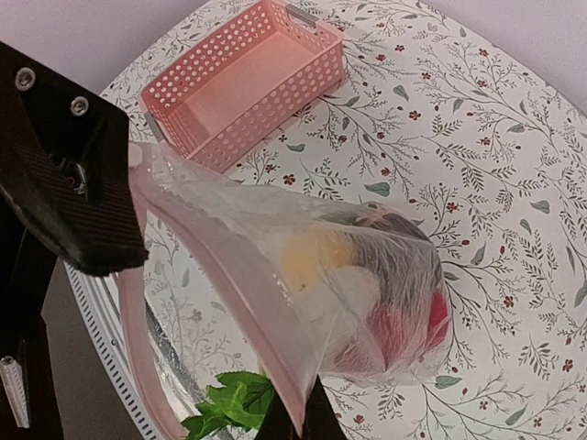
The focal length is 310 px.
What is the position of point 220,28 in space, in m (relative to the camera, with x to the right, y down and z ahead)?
(-0.127, -0.323, 0.457)

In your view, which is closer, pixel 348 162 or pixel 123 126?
pixel 123 126

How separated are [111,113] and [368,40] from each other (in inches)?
19.65

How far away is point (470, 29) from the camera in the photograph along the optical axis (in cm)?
42.8

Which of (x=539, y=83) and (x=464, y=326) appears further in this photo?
(x=539, y=83)

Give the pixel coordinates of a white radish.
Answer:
(353, 289)

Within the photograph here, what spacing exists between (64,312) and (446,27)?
0.882 m

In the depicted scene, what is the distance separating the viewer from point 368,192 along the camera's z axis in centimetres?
38.9

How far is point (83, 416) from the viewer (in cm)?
39.7

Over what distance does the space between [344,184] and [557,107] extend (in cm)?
37.0

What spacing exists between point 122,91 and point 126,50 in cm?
14.7

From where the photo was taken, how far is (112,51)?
62.5 cm

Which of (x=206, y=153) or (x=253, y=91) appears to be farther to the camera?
(x=253, y=91)

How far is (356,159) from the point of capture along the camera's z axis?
40.7cm

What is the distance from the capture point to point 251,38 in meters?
0.507

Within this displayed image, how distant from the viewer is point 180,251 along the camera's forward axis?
43.9 cm

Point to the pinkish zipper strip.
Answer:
(230, 285)

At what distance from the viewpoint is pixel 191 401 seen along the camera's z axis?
1.198 ft

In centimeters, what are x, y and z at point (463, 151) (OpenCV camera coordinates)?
(22.5, -8.9, 37.0)
